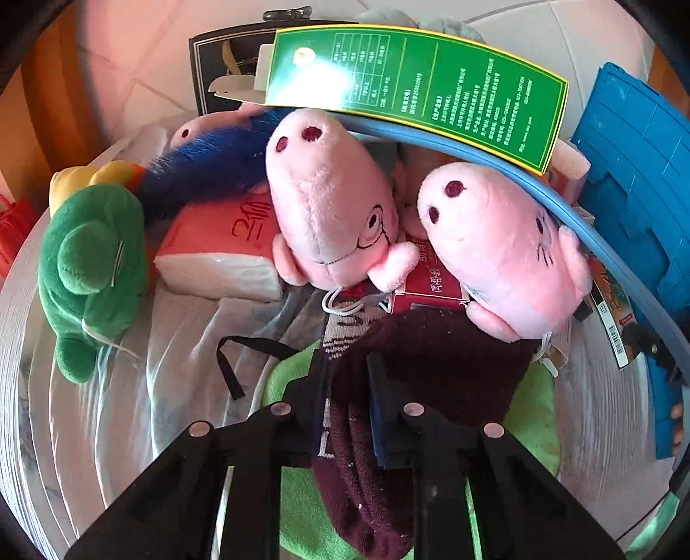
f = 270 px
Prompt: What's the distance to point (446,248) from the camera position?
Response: 10.0 cm or so.

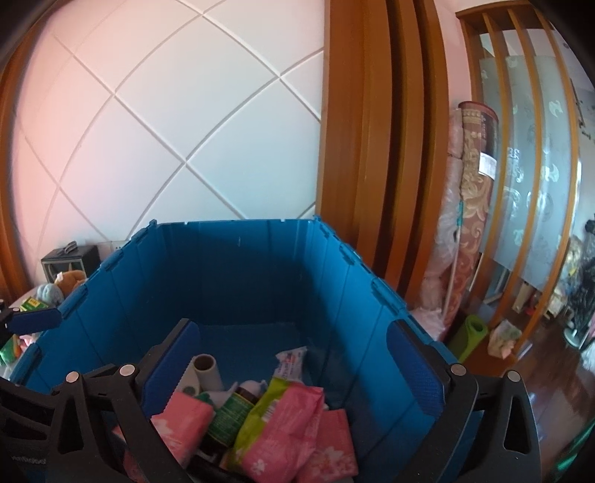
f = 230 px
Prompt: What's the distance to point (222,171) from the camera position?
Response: 68.3 cm or so.

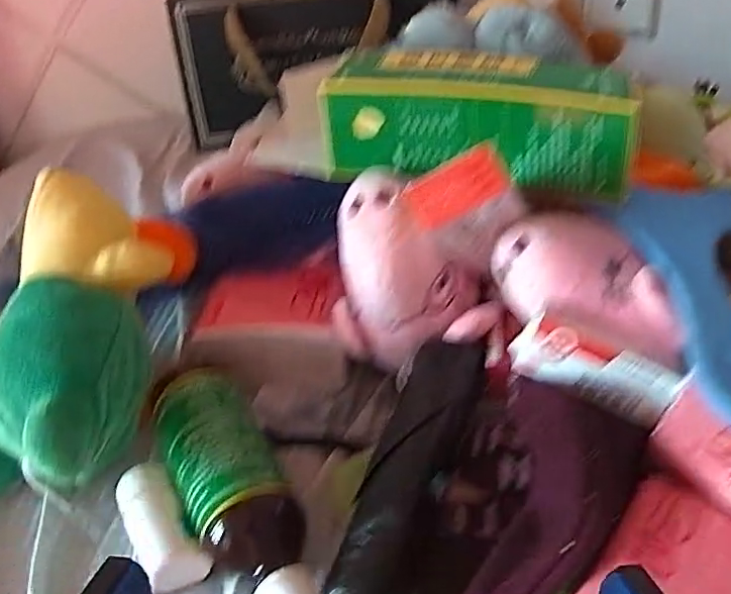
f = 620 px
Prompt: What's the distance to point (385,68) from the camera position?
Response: 27.3 cm or so.

